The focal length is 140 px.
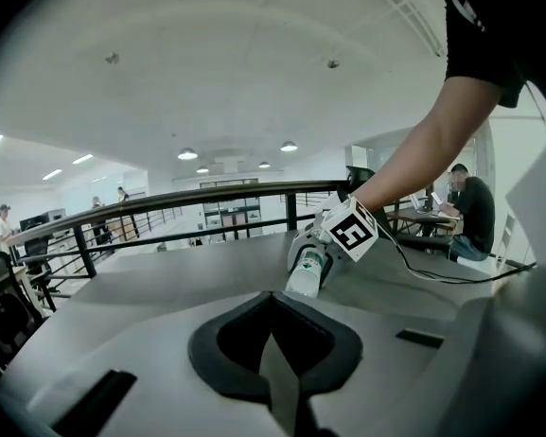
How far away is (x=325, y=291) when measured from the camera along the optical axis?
29.3 centimetres

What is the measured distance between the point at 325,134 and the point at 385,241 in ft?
16.340

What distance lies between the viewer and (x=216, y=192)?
2.328 feet

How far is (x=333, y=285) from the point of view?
0.310 meters

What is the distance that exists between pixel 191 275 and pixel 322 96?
4.735 metres

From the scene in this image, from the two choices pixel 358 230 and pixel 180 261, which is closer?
pixel 358 230

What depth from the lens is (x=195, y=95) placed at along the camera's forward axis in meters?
2.479

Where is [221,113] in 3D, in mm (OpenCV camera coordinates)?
(-1452, -3032, 3449)

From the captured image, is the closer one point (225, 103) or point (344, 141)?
point (225, 103)

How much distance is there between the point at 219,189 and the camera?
28.10 inches

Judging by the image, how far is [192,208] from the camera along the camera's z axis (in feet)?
22.452

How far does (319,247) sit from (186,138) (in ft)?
18.620

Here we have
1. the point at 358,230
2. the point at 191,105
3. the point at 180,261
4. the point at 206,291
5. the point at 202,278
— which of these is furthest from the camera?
the point at 191,105

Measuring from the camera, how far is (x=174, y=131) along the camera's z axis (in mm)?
3525

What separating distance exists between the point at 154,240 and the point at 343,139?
5040mm

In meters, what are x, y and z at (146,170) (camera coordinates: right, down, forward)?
(-4.375, -1.675, 3.869)

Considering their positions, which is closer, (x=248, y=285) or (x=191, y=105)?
(x=248, y=285)

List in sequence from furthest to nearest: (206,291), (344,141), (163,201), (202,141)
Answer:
(202,141) → (344,141) → (163,201) → (206,291)

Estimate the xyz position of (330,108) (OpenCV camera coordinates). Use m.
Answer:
(1.642, -3.142, 3.349)

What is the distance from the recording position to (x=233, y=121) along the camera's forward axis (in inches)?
156.91

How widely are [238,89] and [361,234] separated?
4087 millimetres

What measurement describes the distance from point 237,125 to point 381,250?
5243 millimetres

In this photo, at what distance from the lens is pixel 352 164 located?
13.555 feet
